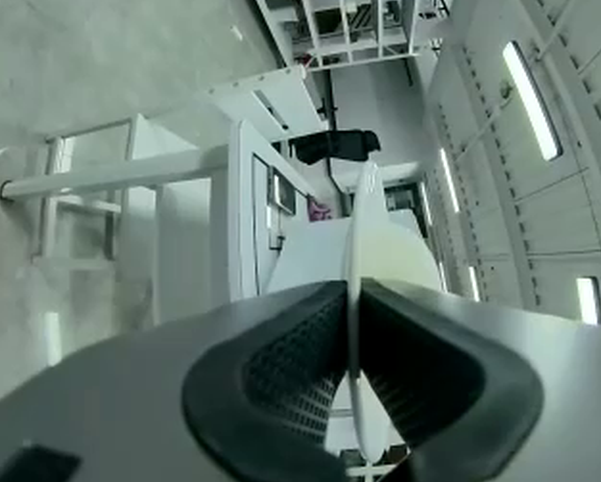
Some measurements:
[request] Compared with the spot at 448,43, is the spot at 580,189 closer to the camera? Yes or no?
[reply] yes
[request] If I drew a straight line from the spot at 580,62 to the spot at 448,43, how long would it be (metres)?
[reply] ~2.64 meters
[request] Under 4 meters from the camera, the spot at 217,72? Yes or no?
[reply] yes
[request] Which lies at a shorter distance from the camera: the spot at 552,168 or the spot at 571,158?
[reply] the spot at 571,158
[request] Tell me the distance between the camera and the spot at 580,62. I need it in metres.
[reply] ~1.35 meters
[request] Checking: how far is the spot at 217,72 from the spot at 552,168 (metres)?
[reply] ~3.28 meters
[request] how far is the spot at 421,208 from the spot at 580,189 in real life
I need it in metres.
[reply] ~2.63 meters
